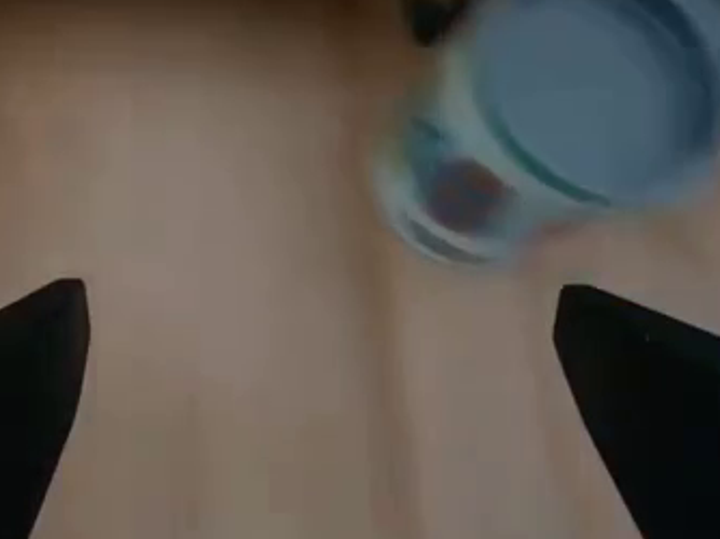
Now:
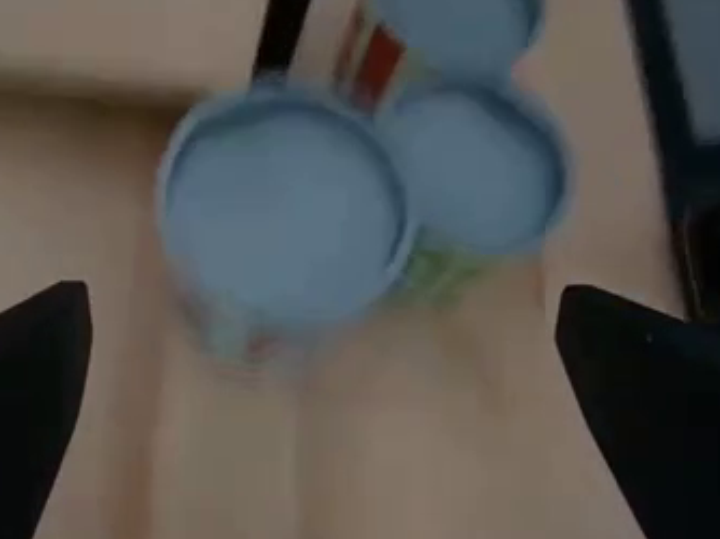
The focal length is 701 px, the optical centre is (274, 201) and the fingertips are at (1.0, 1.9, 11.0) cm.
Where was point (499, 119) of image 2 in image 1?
out of view
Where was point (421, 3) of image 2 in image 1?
out of view
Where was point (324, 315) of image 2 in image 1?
[632, 196]
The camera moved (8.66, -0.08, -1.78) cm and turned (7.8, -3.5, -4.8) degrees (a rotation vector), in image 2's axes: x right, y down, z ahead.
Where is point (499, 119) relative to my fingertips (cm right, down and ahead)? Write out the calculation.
Match in image 1: out of view, so can't triangulate
Depth ≈ 23.5 cm
Right of the camera = (x − centre x) × depth ÷ focal length = (499 − 274) × 23.5 ÷ 701 = 7.5 cm
Down from the camera = (y − centre y) × depth ÷ focal length = (119 − 201) × 23.5 ÷ 701 = -2.7 cm
Offset = (right, down, depth) − fingertips = (7.5, -2.7, 23.5) − (1.0, 1.9, 11.0) = (6.5, -4.6, 12.5) cm
Would closing now pinch that exact spot? no
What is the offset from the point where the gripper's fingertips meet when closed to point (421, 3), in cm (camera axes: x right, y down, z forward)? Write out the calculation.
Match in image 1: out of view, so can't triangulate
Depth ≈ 24.8 cm
Right of the camera = (x − centre x) × depth ÷ focal length = (421 − 274) × 24.8 ÷ 701 = 5.2 cm
Down from the camera = (y − centre y) × depth ÷ focal length = (3 − 201) × 24.8 ÷ 701 = -7.0 cm
Offset = (right, down, depth) − fingertips = (5.2, -7.0, 24.8) − (1.0, 1.9, 11.0) = (4.2, -8.9, 13.8) cm
Would closing now pinch that exact spot? no
